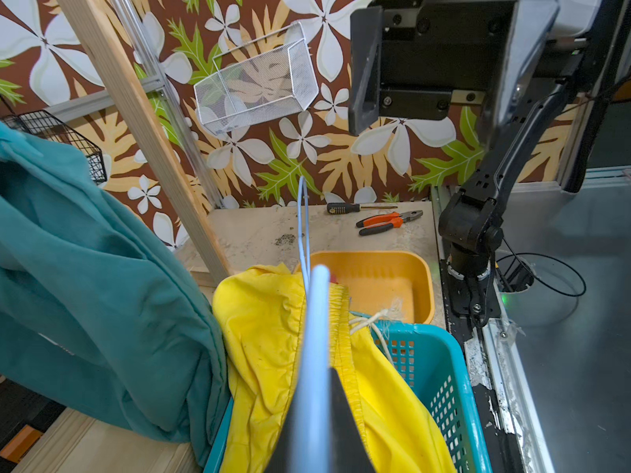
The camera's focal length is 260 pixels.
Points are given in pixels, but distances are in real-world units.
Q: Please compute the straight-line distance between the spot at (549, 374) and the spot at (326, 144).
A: 0.642 metres
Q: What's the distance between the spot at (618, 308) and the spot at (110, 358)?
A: 0.634 metres
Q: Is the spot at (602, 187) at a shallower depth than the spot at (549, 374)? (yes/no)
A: No
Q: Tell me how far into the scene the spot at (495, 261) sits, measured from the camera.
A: 0.478 metres
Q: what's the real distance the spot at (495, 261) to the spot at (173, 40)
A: 0.898 metres
